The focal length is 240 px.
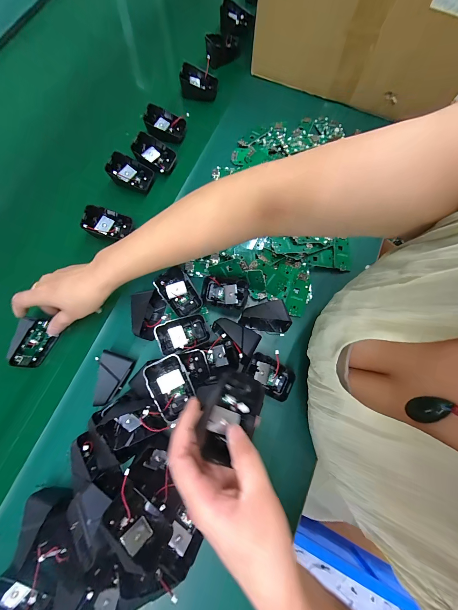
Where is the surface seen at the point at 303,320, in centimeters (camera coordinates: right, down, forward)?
(11.2, 2.3, 36.6)

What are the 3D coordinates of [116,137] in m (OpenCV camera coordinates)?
(-0.747, -1.108, 1.611)

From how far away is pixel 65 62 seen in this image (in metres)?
1.205

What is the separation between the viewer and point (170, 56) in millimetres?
1130

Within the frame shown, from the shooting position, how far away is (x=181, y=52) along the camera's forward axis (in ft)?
3.611

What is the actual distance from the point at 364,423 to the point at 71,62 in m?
1.872

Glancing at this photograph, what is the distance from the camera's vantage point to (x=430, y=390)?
6.54 inches

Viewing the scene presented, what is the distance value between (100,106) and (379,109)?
162.1 cm

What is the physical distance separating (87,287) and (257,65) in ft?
1.778

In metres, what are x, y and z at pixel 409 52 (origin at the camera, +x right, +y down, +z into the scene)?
(0.281, -0.392, 0.377)

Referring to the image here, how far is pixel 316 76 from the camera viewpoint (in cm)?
46.8

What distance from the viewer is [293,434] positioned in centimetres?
34.5

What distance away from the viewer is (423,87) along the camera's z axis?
1.363 ft

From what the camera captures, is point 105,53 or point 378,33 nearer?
point 378,33

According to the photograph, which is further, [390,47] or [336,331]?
[390,47]

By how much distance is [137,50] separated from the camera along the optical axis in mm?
1135

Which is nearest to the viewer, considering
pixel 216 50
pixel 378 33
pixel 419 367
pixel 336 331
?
pixel 419 367

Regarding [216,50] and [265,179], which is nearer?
[265,179]

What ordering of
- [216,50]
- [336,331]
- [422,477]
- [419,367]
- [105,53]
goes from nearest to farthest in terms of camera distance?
[422,477] → [419,367] → [336,331] → [216,50] → [105,53]

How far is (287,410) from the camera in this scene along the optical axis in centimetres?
36.6

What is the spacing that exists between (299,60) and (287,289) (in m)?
0.429

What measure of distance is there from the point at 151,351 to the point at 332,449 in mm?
243

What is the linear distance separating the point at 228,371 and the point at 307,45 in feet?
1.793
